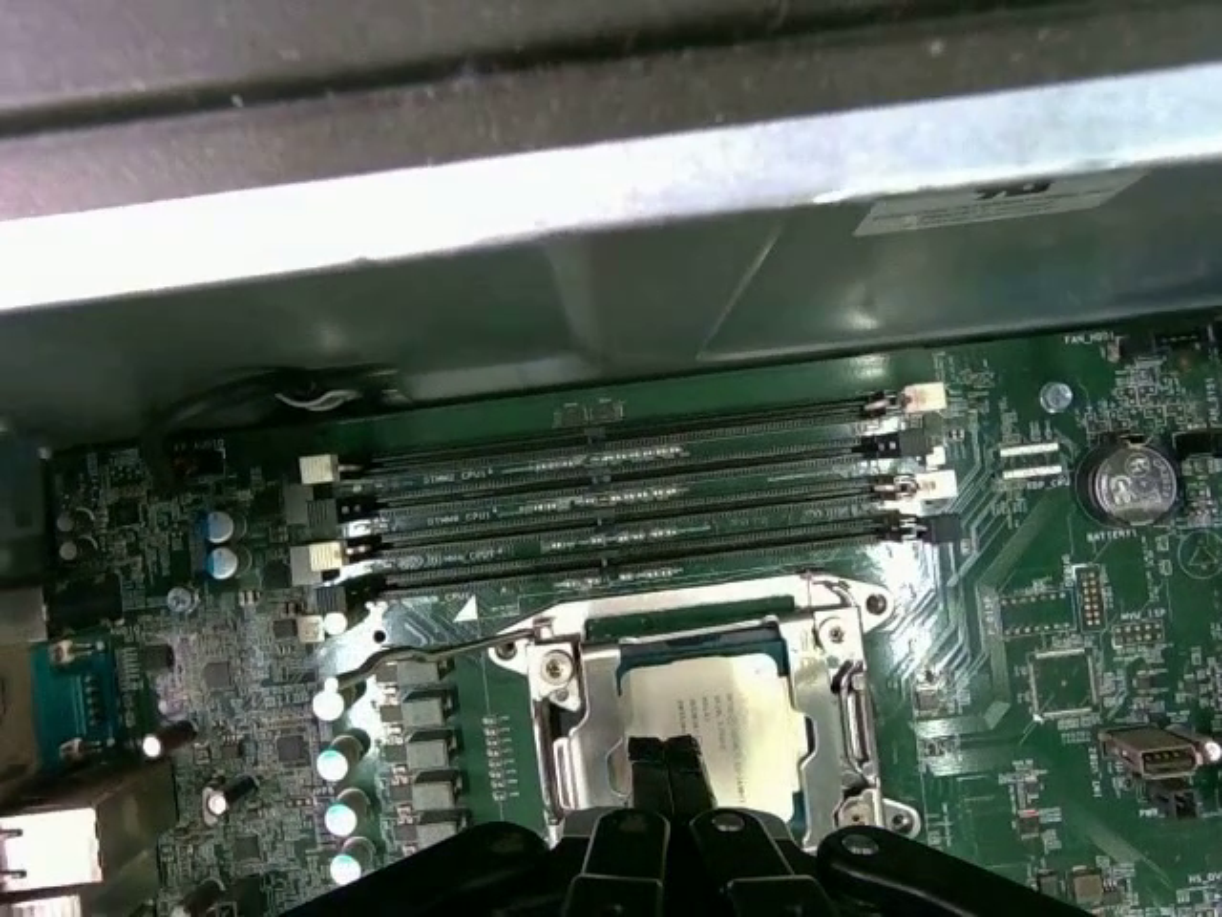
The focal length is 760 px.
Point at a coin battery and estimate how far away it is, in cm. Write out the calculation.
Pixel: (1127, 478)
Edges: (1128, 438), (1128, 524)
Span in the image = 524 − 438 = 86 px
True span ≈ 2.1 cm
Depth = focal length × true span ÷ span in the image = 760 × 2.1 ÷ 86 = 18.6 cm
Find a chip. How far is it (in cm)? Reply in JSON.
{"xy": [741, 702], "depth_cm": 18.4}
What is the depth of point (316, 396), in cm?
17.0
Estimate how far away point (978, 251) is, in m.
0.11
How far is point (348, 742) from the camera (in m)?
0.19
